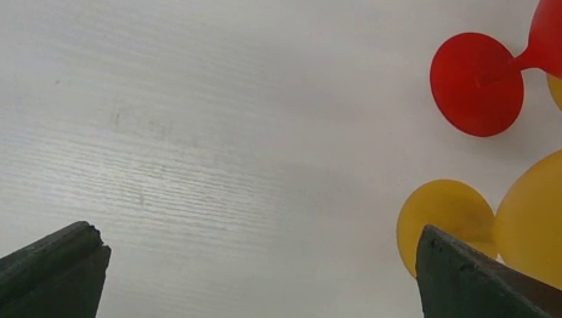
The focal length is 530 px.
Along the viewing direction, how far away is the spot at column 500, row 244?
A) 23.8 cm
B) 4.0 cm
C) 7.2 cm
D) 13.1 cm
A

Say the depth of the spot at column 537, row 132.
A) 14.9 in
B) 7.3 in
A

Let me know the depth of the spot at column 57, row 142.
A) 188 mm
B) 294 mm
B

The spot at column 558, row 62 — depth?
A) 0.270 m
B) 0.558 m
A

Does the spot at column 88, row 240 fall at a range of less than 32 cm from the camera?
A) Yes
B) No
A

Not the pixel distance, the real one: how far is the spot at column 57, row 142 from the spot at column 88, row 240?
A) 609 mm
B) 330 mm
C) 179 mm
C

